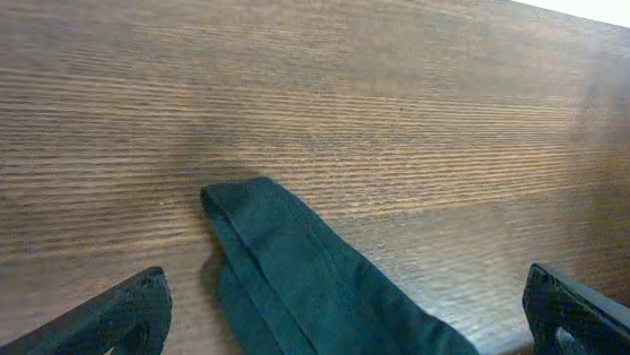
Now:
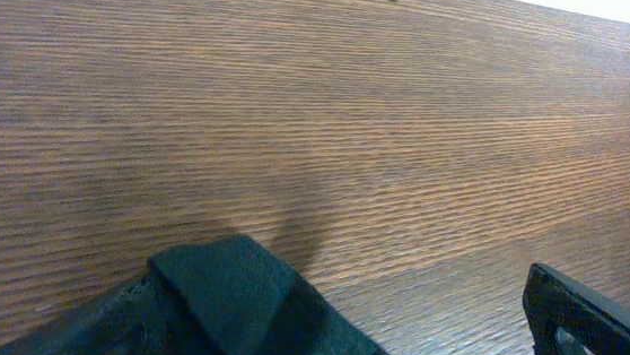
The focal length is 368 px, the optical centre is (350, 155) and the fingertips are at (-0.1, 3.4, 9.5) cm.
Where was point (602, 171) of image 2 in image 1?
[575, 156]
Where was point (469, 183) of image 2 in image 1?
[457, 154]
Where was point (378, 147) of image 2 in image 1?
[389, 119]
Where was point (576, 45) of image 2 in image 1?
[571, 46]
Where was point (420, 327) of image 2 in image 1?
[407, 253]
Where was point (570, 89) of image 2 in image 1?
[558, 85]
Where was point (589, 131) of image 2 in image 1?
[570, 122]
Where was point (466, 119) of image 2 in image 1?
[462, 103]
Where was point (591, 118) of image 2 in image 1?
[573, 111]
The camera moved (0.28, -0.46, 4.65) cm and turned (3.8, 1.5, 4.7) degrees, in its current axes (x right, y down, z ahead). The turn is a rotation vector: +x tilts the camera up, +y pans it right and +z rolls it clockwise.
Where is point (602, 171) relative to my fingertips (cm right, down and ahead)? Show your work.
Same point in image 1: (575, 156)
Lens distortion: small
Corrected for the turn = (575, 156) rotated by (-3.8, -1.5, -4.7) degrees = (562, 162)
Shift in x = 562 - 602 = -40 px
Pixels from centre = 562 - 350 = 212 px
Depth = (focal length × move right - pixels from centre × move ahead) / shift = (368 × 0.28 - 212 × 4.65) / (-40) = (103.04 - 985.8) / (-40) = -882.76 / (-40) = 22.1 cm
Right of the camera ≈ 15.3 cm
Down from the camera ≈ 0.9 cm
From the fingertips = (right, down, depth) - fingertips = (15.3, 0.9, 22.1) - (-0.1, 3.4, 9.5) = (15.4, -2.5, 12.6) cm
Would the fingertips close on that exact spot? no
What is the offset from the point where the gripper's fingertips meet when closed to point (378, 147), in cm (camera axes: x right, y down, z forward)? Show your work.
Same point in image 1: (389, 119)
Lens distortion: small
Corrected for the turn = (389, 119) rotated by (-3.8, -1.5, -4.7) degrees = (377, 141)
Shift in y = 141 - 147 = -6 px, too small to triangulate
Depth by eye ≈ 15.6 cm
Right of the camera = (x - centre x) × depth / focal length = (378 - 350) × 15.6 / 368 = 1.2 cm
Down from the camera = (y - centre y) × depth / focal length = (147 - 155) × 15.6 / 368 = -0.3 cm
From the fingertips = (right, down, depth) - fingertips = (1.2, -0.3, 15.6) - (-0.1, 3.4, 9.5) = (1.3, -3.7, 6.1) cm
Would the fingertips close on that exact spot? no
